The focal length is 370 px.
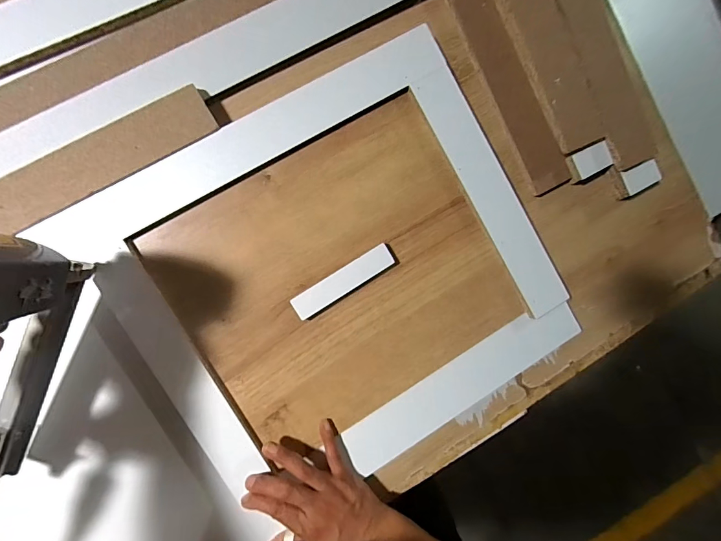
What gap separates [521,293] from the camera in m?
0.432

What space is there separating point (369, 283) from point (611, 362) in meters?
1.363

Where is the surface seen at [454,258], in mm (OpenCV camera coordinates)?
(108, -14, 426)

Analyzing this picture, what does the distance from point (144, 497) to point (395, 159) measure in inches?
17.65

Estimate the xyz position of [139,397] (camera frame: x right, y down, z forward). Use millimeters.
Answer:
(-226, 130, 379)

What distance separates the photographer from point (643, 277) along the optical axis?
481 mm

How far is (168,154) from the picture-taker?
0.371 m

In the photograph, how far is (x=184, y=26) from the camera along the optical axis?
375mm

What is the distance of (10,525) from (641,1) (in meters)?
2.198

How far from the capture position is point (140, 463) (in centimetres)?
38.4

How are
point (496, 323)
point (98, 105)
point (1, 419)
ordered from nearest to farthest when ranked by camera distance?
point (1, 419) < point (98, 105) < point (496, 323)

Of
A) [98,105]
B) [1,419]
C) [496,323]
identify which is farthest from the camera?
[496,323]

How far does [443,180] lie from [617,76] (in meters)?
0.245

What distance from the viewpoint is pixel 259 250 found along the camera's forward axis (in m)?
0.392

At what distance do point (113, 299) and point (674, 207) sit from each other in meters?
0.675

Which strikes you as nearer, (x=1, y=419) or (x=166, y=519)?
(x=1, y=419)

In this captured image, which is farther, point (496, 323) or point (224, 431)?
point (496, 323)

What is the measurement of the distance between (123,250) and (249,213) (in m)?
0.127

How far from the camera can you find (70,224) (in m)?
0.357

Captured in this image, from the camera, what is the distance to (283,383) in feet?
1.309

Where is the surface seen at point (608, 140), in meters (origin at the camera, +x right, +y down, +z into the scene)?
(0.294, -0.155, 0.440)

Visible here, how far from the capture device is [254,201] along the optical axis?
1.284 ft

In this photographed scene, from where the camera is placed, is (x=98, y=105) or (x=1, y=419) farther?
(x=98, y=105)
